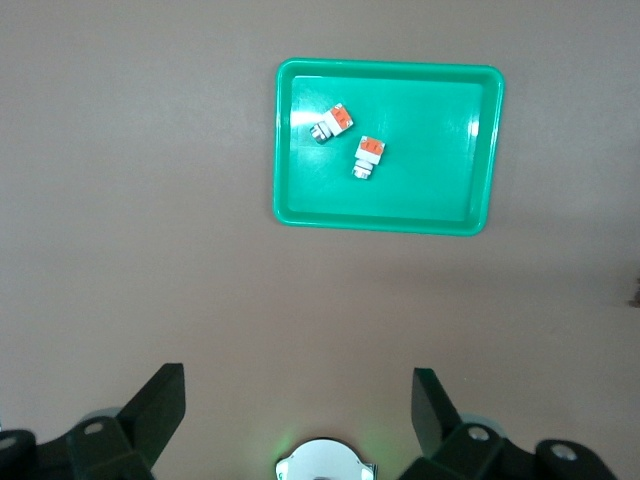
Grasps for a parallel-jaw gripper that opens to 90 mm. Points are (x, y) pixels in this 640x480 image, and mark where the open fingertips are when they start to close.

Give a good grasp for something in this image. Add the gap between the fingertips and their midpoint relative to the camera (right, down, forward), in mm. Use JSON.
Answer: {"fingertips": [[320, 110], [341, 141]], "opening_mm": 57, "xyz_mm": [12, -185, 605]}

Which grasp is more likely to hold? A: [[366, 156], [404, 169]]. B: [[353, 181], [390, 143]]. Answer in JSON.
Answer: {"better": "B", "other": "finger_hits_object"}

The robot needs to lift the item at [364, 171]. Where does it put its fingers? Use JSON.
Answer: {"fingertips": [[349, 151], [382, 164]]}

